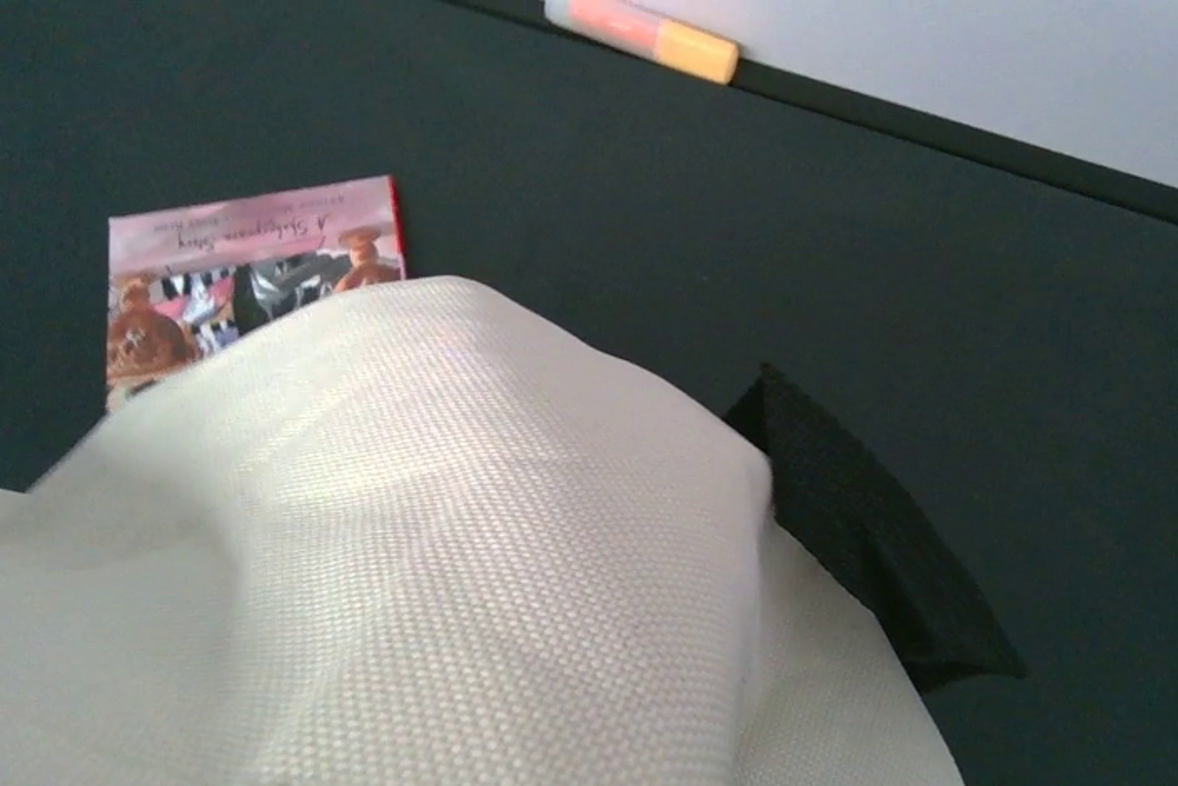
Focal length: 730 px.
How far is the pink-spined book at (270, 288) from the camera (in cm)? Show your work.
Physical size ~ 13.0 cm
Edges: (109, 314), (405, 268)
Size in pixels = sqrt((405 - 109)**2 + (314 - 268)**2) = 300 px
Distance = focal length * physical size / size in pixels = 730 * 13.0 / 300 = 31.6 cm
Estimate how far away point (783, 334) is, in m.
0.328
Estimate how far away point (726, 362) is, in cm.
32.2
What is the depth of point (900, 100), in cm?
38.4
